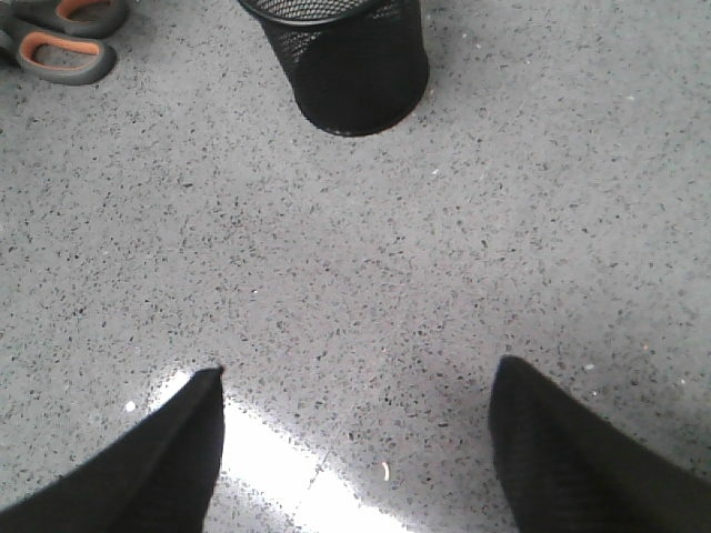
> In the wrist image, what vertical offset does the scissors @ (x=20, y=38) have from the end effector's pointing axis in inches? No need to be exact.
Up: 3 in
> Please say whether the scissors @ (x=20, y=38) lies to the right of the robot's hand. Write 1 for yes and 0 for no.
0
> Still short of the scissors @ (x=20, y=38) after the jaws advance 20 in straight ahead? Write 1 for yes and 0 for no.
0
